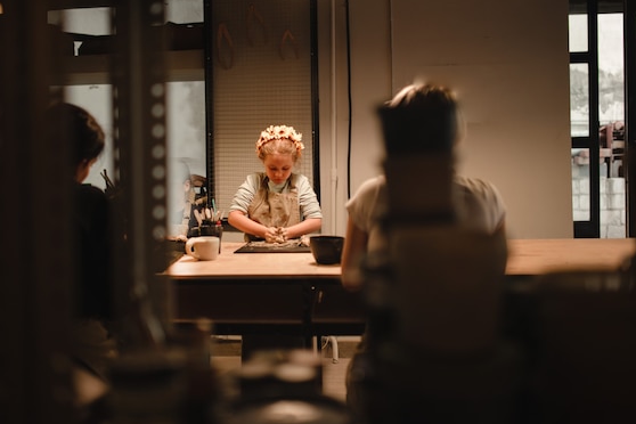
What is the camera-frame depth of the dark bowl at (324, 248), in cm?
282.6
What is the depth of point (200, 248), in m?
3.096
